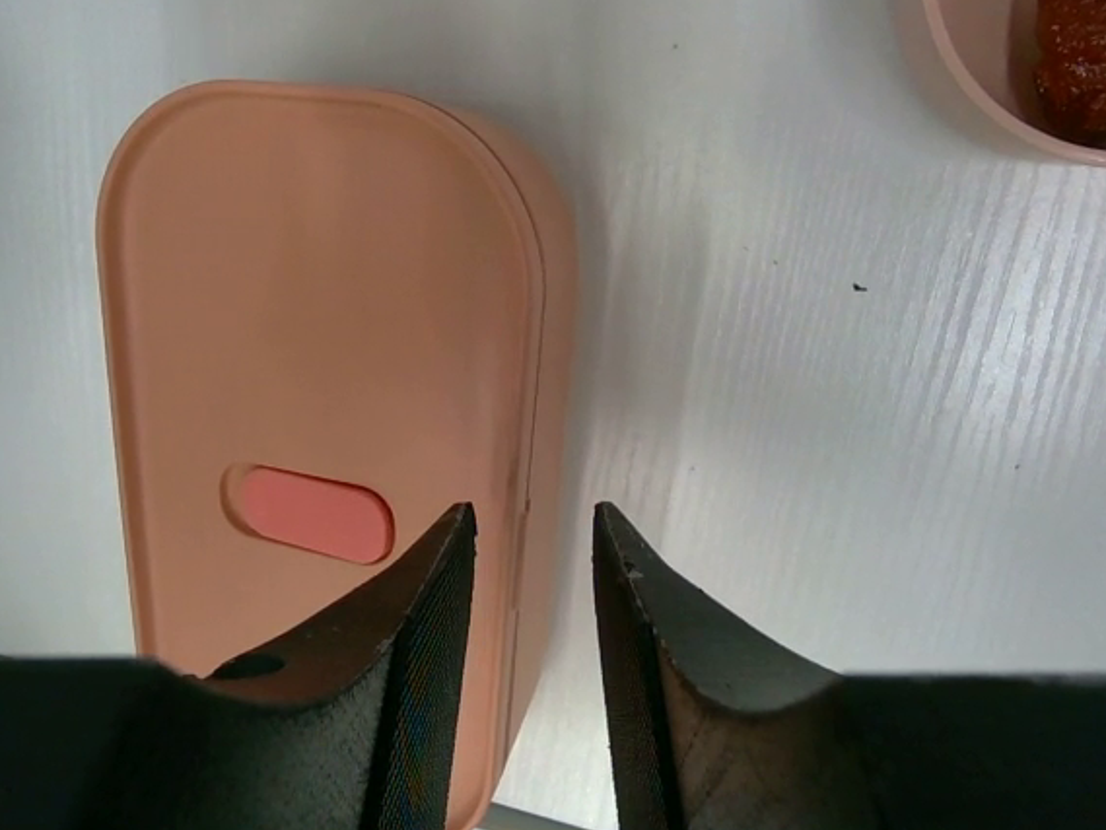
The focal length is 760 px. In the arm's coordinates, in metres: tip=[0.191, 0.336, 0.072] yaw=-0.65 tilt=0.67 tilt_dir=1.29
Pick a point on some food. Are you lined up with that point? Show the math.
Food: pixel (1103, 20)
Going straight down, the gripper lands at: (594, 431)
Gap right in the image: about 0.097 m
Gap up in the image: about 0.092 m
Image right, in the arm's axes = (cos(yaw), sin(yaw)) = (cos(-0.65), sin(-0.65)) = (0.796, -0.605)
Image up, in the arm's axes = (-sin(yaw), cos(yaw)) = (0.605, 0.796)
Move = gap right * image right + gap up * image up = 0.097 * (0.796, -0.605) + 0.092 * (0.605, 0.796) = (0.133, 0.015) m
Goal = tip + move = (0.191, 0.336) + (0.133, 0.015) = (0.324, 0.351) m
Length of the move = sqrt(0.133^2 + 0.015^2) = 0.134 m
Lined up (within 0.02 m)? 0.134 >= 0.02, so no
